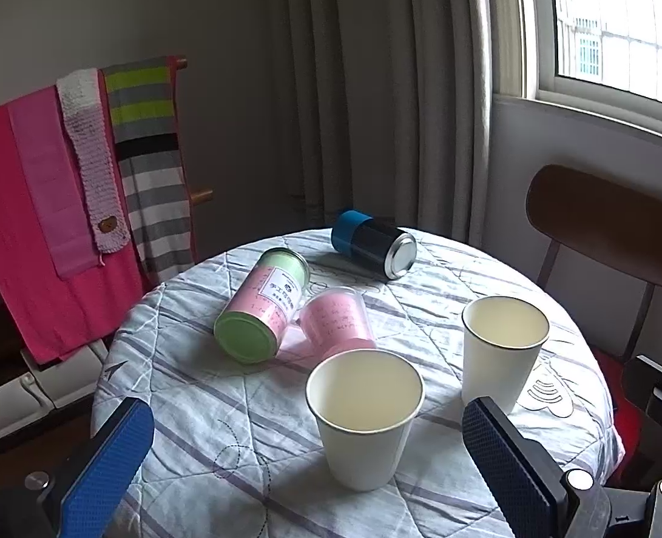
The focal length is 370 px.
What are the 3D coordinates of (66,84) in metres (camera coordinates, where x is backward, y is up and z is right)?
(-0.774, 0.548, -0.737)

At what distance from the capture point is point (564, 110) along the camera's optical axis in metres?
0.731

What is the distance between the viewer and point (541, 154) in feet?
2.697

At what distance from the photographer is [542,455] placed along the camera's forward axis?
72mm

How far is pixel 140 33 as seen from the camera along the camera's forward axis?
1.073 meters

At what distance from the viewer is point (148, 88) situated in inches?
37.21

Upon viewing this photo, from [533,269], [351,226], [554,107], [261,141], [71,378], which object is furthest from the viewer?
[261,141]

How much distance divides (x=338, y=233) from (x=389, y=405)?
31.7 centimetres

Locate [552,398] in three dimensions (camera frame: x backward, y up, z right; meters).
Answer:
(-0.295, -0.117, 0.212)

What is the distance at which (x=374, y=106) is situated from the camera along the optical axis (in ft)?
3.609

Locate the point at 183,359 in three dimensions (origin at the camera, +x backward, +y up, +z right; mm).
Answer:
(-371, -96, -158)

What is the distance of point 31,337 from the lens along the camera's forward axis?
864mm

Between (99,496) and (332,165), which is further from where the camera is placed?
(332,165)

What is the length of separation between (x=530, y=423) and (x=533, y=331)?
0.286 ft

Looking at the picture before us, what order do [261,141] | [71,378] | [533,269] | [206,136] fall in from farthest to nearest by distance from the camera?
1. [261,141]
2. [206,136]
3. [71,378]
4. [533,269]

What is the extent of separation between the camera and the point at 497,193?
3.150 ft

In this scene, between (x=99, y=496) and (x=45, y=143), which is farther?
(x=45, y=143)

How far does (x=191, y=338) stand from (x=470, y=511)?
33.6 centimetres

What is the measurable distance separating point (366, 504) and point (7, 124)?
1190 mm

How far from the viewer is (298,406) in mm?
314

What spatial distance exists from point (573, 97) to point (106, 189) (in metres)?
1.345

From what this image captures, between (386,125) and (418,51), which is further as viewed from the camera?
(386,125)

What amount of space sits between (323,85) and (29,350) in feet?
4.255
